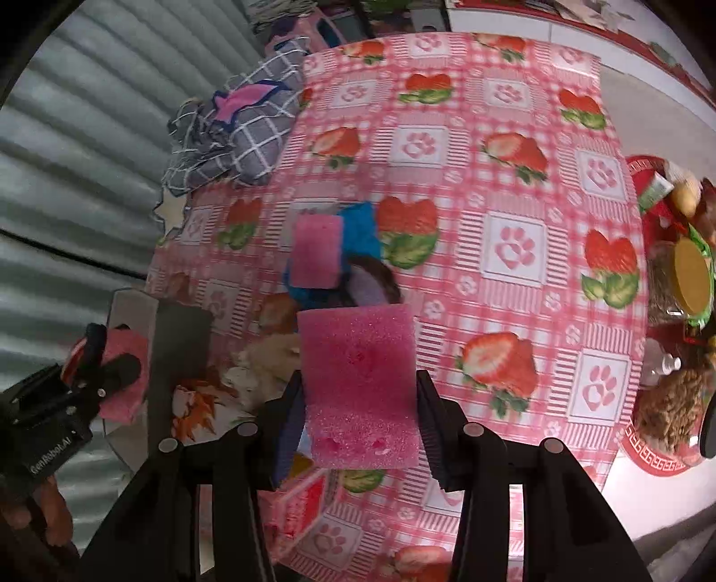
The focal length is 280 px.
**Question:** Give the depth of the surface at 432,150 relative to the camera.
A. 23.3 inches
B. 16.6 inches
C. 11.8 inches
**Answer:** C

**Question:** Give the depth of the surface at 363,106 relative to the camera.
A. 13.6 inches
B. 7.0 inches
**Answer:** A

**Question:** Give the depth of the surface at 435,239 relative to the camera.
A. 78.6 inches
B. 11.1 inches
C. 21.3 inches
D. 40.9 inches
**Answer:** B

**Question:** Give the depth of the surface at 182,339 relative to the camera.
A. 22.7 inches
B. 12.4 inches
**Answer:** B

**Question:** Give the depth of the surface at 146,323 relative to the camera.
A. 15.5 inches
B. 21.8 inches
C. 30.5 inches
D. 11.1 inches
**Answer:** D

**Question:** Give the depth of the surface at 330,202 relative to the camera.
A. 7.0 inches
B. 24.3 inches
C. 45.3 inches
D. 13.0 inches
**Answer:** D

